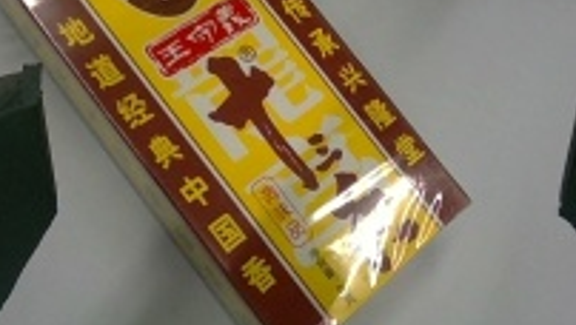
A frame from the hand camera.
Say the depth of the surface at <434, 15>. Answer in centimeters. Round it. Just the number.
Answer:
19
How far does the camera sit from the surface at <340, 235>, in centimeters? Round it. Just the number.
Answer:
14
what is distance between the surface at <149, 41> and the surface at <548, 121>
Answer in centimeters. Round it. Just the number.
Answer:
13
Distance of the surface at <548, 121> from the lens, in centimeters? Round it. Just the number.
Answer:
20
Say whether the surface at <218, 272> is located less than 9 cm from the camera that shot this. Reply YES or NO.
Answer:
NO.
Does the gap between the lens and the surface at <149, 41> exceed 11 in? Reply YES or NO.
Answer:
NO.
